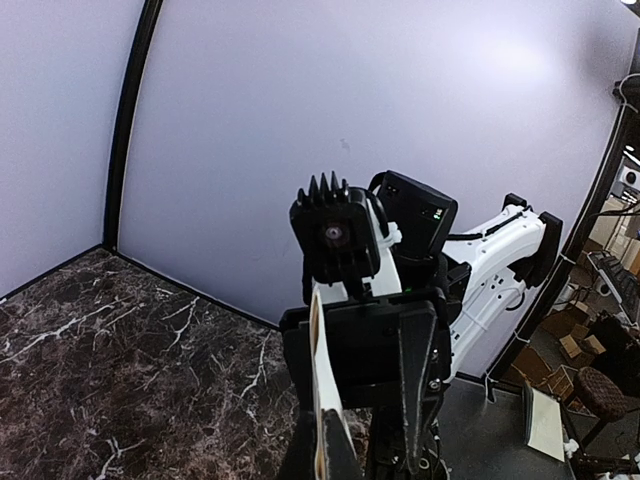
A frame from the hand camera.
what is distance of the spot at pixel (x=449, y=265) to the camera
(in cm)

That's 33.2 cm.

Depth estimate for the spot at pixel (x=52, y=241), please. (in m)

0.601 m, roughly.

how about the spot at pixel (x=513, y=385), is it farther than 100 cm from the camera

No

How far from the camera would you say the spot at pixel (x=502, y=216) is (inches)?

It's 16.0 in away.

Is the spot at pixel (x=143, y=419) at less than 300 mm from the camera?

No

